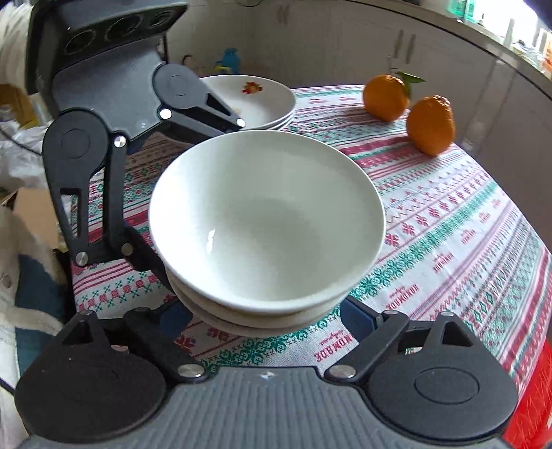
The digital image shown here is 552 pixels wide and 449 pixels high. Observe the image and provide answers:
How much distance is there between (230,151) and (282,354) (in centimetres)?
13.1

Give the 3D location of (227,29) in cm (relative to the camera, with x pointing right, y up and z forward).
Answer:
(-27.8, 144.8, 134.1)

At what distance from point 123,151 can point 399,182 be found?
28.3cm

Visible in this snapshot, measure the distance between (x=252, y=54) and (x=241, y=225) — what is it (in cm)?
198.0

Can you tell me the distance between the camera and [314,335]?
0.168 metres

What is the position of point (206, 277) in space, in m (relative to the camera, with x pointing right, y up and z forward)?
(-0.031, -0.020, 0.128)

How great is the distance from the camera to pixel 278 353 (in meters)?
0.159

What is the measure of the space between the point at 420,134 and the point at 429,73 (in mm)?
745

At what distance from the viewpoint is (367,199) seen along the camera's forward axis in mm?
120

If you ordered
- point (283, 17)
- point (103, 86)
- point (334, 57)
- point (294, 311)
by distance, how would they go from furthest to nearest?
1. point (283, 17)
2. point (334, 57)
3. point (103, 86)
4. point (294, 311)

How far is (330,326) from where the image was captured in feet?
0.566

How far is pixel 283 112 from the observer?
11.38 inches

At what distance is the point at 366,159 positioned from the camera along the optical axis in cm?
29.5

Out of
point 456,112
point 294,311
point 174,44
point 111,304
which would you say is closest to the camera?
point 294,311

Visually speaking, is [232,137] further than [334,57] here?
No

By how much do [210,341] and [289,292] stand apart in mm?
73

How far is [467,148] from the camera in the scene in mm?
716

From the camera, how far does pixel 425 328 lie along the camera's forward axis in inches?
3.10

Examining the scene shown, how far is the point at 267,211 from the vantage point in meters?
0.153

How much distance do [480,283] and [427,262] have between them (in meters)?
0.076

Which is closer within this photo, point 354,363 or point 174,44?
point 354,363

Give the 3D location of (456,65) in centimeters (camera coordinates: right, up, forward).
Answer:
(68.4, 62.0, 57.7)

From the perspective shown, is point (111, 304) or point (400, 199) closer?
point (111, 304)
